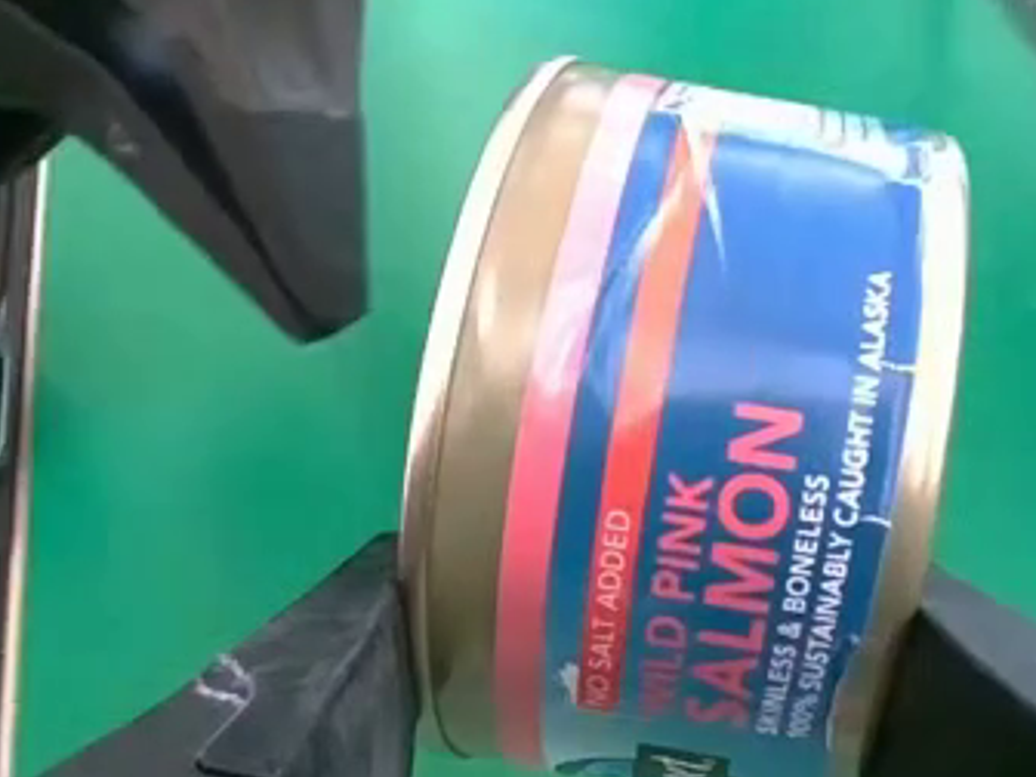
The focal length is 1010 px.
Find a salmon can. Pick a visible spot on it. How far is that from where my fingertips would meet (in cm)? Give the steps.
Where the fingertips would meet: at (645, 590), depth ≈ 10.9 cm
Salmon can: at (692, 420), depth ≈ 8.3 cm
Forward = object depth - fingertip depth = 8.3 - 10.9 = -2.6 cm
Right of the fingertips ≈ 0.1 cm
Down from the fingertips ≈ -1.8 cm
Distance = √(forward² + right² + down²) = √((-2.6)² + 0.1² + (-1.8)²) = 3.2 cm
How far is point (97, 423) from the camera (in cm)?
27.8
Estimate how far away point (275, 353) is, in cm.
27.7
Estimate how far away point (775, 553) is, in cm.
8.4
